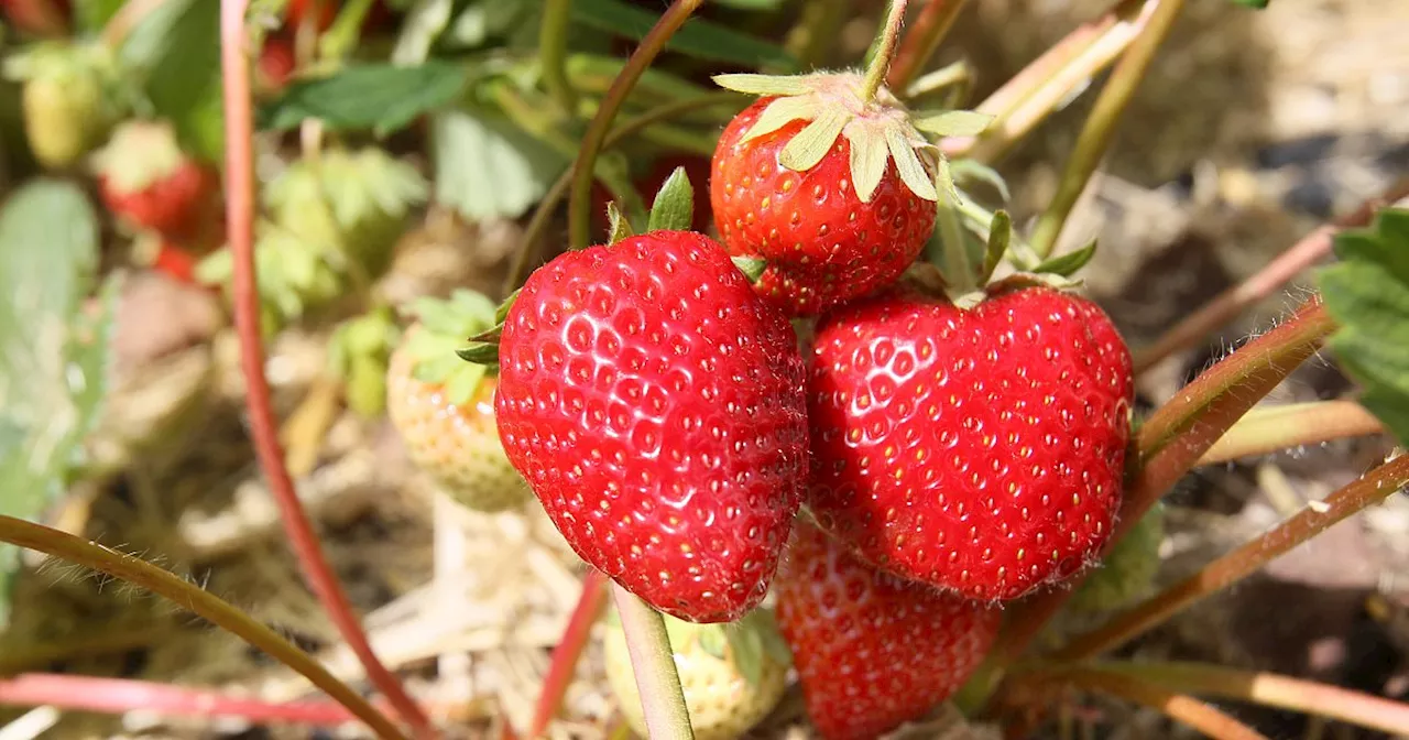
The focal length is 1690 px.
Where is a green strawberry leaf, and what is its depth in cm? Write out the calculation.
Position in the image: (367, 96)
Endpoints: (260, 113), (468, 79)
Apparent size = √((468 − 260)² + (113 − 79)²) = 211 px
Physical size ≈ 2.9 cm
Distance from the camera = focal length × physical size ÷ apparent size = 1690 × 2.9 ÷ 211 = 23.2 cm
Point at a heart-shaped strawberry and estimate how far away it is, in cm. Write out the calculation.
Position in the image: (971, 436)
Endpoints: (810, 422), (1123, 449)
Apparent size = √((1123 − 810)² + (449 − 422)²) = 314 px
Physical size ≈ 3.3 cm
Distance from the camera = focal length × physical size ÷ apparent size = 1690 × 3.3 ÷ 314 = 17.8 cm
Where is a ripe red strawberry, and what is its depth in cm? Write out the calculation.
Position in the image: (657, 419)
Endpoints: (594, 247), (733, 619)
Apparent size = √((733 − 594)² + (619 − 247)²) = 397 px
Physical size ≈ 3.8 cm
Distance from the camera = focal length × physical size ÷ apparent size = 1690 × 3.8 ÷ 397 = 16.2 cm
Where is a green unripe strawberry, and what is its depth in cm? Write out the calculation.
Position in the image: (451, 406)
Endpoints: (426, 300), (479, 511)
Apparent size = √((479 − 426)² + (511 − 300)²) = 218 px
Physical size ≈ 2.7 cm
Distance from the camera = focal length × physical size ÷ apparent size = 1690 × 2.7 ÷ 218 = 20.9 cm
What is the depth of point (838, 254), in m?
0.17
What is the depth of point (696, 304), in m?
0.16
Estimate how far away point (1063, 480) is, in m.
0.18
